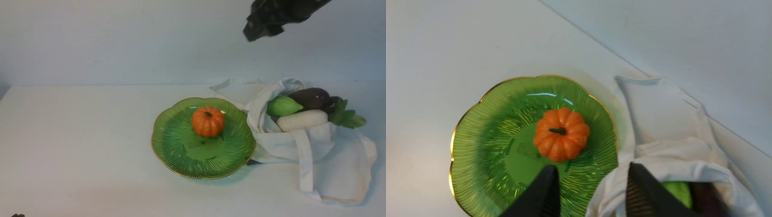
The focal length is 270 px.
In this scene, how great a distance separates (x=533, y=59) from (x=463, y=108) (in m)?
0.134

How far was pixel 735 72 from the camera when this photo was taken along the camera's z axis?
0.401 meters

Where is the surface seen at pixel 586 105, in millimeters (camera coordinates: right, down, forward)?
(12, -10, 431)

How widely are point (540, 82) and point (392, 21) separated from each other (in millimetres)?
272

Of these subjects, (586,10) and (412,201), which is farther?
(586,10)

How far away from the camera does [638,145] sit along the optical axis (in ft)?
1.370

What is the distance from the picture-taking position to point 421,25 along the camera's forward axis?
45.9cm

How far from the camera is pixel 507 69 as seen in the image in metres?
0.445

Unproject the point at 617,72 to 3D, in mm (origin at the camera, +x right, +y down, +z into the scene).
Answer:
(65, -65, 456)

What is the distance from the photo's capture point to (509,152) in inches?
16.16

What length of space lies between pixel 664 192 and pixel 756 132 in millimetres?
436

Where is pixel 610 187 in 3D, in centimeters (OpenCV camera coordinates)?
(4.3, 10.3, 37.0)

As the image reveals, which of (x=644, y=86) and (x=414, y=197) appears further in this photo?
(x=644, y=86)

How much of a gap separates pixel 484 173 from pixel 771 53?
413 millimetres

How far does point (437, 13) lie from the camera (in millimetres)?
468

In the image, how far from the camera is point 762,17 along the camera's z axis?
30.4cm

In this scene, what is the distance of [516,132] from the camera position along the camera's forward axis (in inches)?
16.55

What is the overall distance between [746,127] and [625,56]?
0.226m

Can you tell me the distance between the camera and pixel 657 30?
0.426 metres

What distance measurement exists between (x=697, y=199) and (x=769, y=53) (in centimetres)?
20.3
